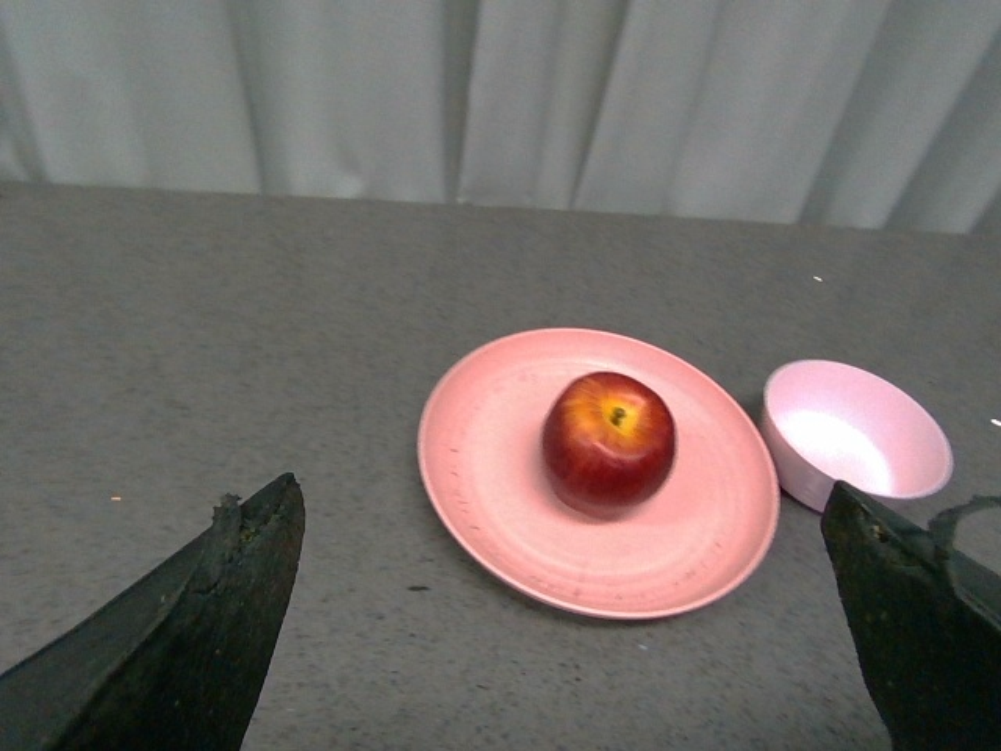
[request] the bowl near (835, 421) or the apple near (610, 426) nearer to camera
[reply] The apple, it seems.
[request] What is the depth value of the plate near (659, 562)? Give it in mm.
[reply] Depth: 367 millimetres.
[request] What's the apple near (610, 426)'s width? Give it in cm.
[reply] Probably around 7.4 centimetres.
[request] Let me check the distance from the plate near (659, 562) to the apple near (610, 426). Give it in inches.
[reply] About 3.6 inches.
